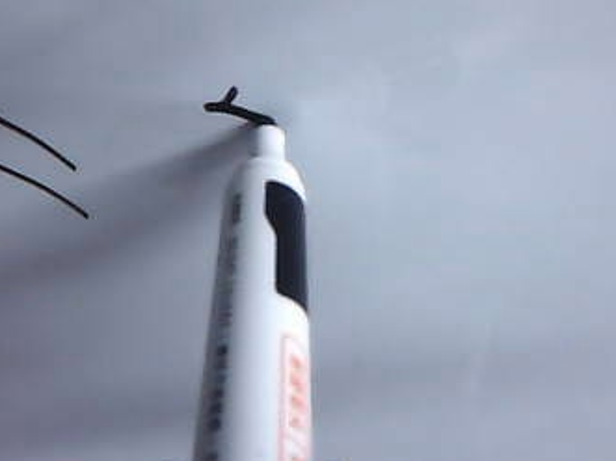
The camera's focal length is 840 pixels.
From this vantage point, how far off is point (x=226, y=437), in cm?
Maybe 10.5 centimeters.
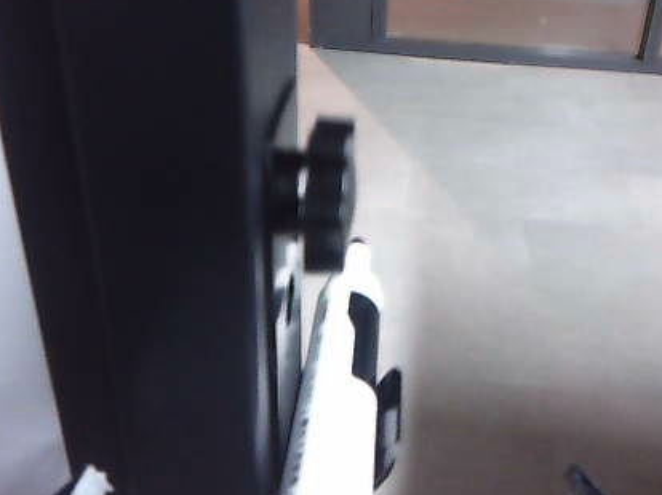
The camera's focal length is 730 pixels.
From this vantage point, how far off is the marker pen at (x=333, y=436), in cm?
Maybe 14.8 centimeters.
